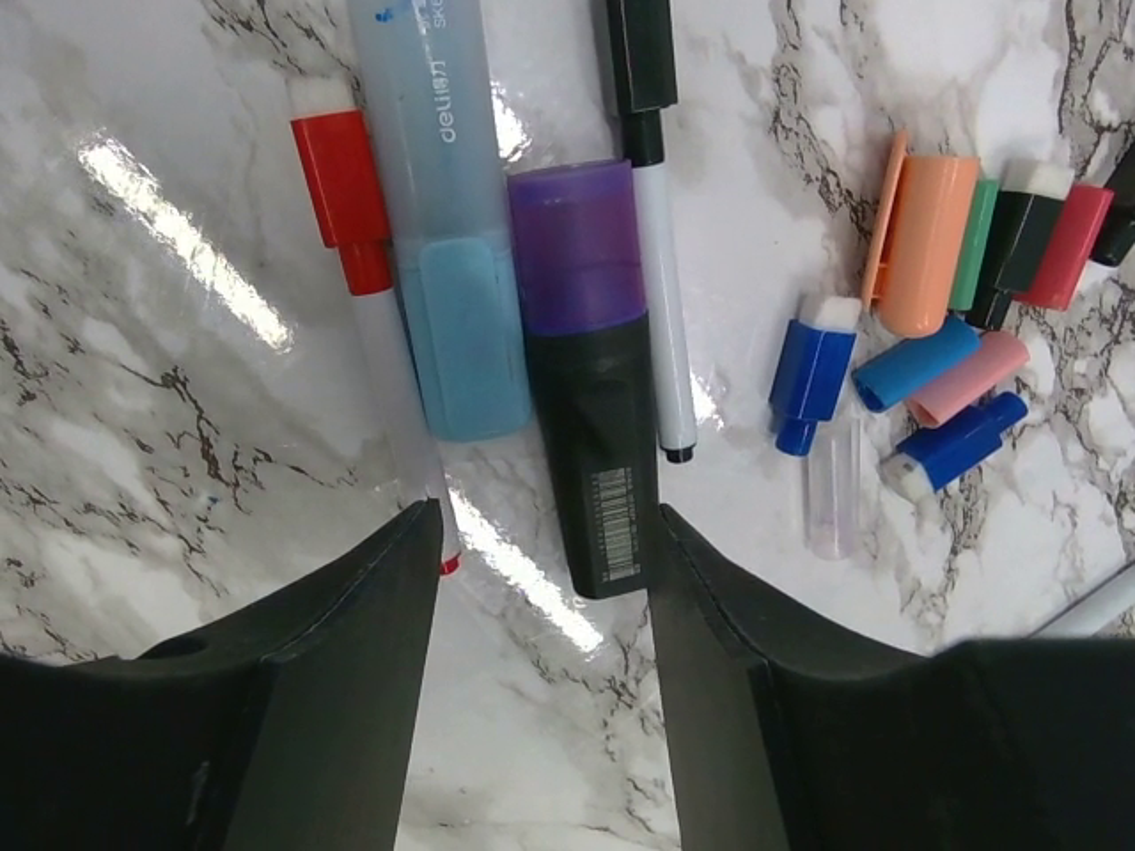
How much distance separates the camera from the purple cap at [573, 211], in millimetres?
137

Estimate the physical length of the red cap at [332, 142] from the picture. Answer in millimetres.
34

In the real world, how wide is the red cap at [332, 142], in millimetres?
13

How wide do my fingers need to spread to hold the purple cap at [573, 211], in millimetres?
26

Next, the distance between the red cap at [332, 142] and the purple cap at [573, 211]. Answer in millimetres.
47

